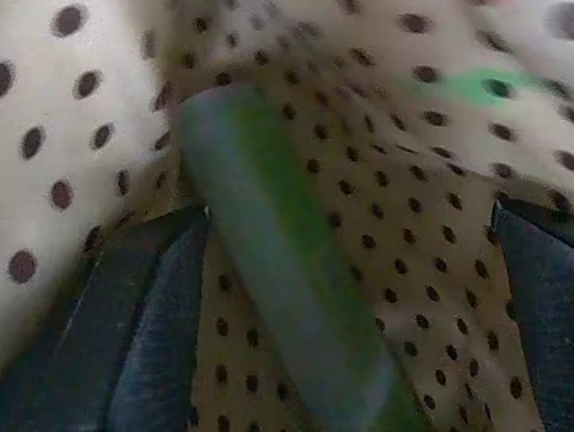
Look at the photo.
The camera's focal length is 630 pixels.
If I'm looking through this camera, how far away is the green marker at pixel (304, 300)?
a) 29.1cm
b) 11.7cm
c) 18.5cm
d) 45.8cm
b) 11.7cm
Quick one: depth of pixel (570, 2)?
a) 13.4cm
b) 5.8cm
c) 8.8cm
b) 5.8cm
Pixel (310, 152) vs pixel (147, 381), which is nearer the lens?
a) pixel (147, 381)
b) pixel (310, 152)
a) pixel (147, 381)
Which of the two, pixel (427, 156) or pixel (85, 148), is further from the camera?
a) pixel (85, 148)
b) pixel (427, 156)
b) pixel (427, 156)
Please compute the straight-line distance between the green marker at pixel (304, 300) and pixel (85, 148).
a) 2.9cm
b) 5.4cm
c) 1.6cm
b) 5.4cm
Estimate depth: pixel (488, 162).
a) 30.0cm
b) 17.1cm
c) 9.7cm
c) 9.7cm
How far off is pixel (310, 152) from pixel (427, 156)?
2.5cm
Compute the norm of the vector from pixel (147, 381) to pixel (570, 2).
a) 5.8cm
b) 2.8cm
a) 5.8cm
